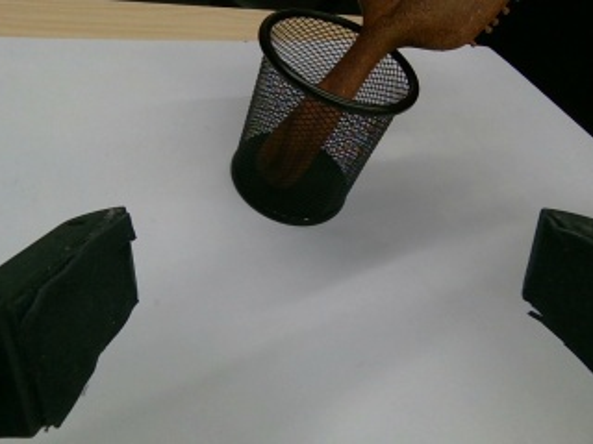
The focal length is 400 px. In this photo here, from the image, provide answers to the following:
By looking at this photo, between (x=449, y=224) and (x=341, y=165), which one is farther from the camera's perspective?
(x=449, y=224)

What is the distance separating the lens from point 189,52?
1.117 ft

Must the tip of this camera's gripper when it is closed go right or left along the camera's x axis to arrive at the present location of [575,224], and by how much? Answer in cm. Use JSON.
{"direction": "right", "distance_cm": 4.3}

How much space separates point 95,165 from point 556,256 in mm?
241

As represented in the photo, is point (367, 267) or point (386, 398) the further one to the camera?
point (367, 267)

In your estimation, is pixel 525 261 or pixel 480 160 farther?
pixel 480 160

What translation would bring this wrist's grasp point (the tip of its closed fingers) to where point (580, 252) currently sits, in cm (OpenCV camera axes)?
(4.1, -0.2, -4.0)

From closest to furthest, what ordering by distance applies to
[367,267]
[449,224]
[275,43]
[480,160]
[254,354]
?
[254,354]
[275,43]
[367,267]
[449,224]
[480,160]

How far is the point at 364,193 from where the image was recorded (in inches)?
11.84

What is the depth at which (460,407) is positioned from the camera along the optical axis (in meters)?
0.22

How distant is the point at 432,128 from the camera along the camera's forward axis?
38.7 cm

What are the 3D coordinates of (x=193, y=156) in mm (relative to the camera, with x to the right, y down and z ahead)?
(-69, -44, 271)

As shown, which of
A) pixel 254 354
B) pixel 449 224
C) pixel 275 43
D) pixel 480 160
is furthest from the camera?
pixel 480 160

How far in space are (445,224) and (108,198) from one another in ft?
0.77

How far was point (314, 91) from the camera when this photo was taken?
0.18 m

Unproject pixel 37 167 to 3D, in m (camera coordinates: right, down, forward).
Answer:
(-0.146, -0.031, 0.229)

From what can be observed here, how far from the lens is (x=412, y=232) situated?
29.2 cm

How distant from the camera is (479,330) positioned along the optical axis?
257 millimetres

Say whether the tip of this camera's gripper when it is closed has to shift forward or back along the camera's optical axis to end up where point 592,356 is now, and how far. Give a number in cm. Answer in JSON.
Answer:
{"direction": "back", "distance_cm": 4.2}

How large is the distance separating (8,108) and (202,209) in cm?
13.5

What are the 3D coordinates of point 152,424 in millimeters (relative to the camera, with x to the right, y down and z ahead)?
(-61, 86, 171)

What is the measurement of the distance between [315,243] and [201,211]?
7.4 cm

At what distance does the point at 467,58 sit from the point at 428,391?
1.500 feet

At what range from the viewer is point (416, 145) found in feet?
1.18

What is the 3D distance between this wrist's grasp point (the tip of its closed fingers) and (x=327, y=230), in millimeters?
155

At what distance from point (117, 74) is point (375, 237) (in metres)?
0.22

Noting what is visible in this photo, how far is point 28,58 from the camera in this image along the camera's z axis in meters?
0.28
